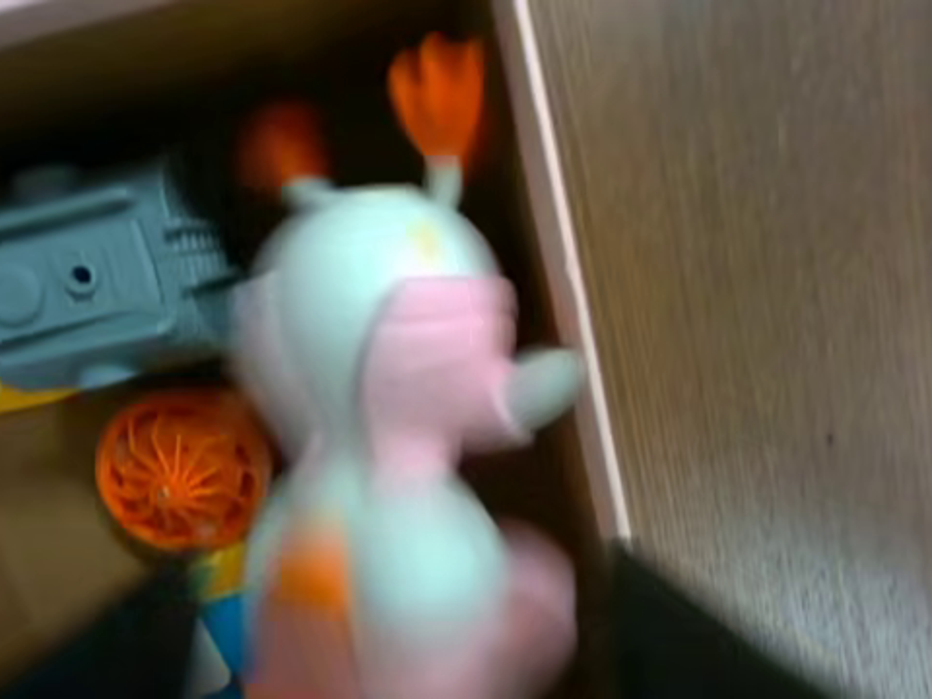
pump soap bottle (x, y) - not in frame
camera depth of the orange disc - 18.1 cm
